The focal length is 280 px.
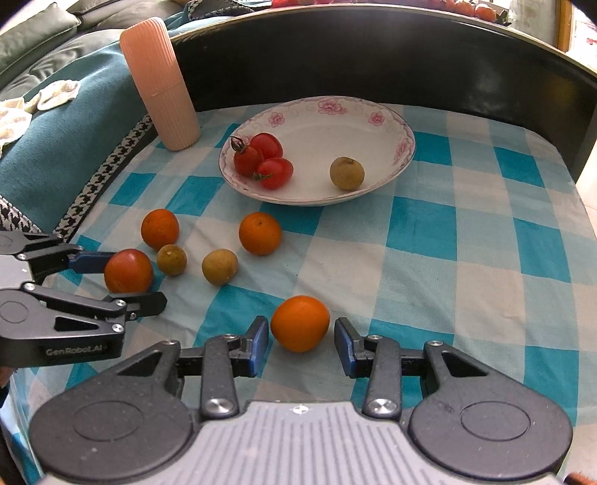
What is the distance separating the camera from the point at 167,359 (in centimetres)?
7.4

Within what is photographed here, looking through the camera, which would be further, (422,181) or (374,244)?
(422,181)

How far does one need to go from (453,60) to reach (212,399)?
0.352m

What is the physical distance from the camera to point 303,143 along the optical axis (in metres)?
0.268

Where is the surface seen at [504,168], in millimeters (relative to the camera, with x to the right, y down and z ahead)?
(208, -92, 215)

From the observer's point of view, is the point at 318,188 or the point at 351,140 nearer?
the point at 318,188

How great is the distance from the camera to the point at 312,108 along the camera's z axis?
283 millimetres

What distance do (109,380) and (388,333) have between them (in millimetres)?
146

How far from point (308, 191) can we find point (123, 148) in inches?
11.21

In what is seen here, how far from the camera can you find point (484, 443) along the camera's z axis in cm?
3.8

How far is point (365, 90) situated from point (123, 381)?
35.8cm

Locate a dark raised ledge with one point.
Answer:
[373, 56]

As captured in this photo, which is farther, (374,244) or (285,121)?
(285,121)

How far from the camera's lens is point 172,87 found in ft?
0.835

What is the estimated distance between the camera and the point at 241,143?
0.728 feet

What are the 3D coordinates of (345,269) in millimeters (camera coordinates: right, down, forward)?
(31, 7, 188)

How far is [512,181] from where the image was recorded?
20.4 centimetres

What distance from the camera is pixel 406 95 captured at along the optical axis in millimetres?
276

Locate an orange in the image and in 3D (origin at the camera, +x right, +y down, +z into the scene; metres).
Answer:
[300, 323], at (0.000, 0.030, 0.130)
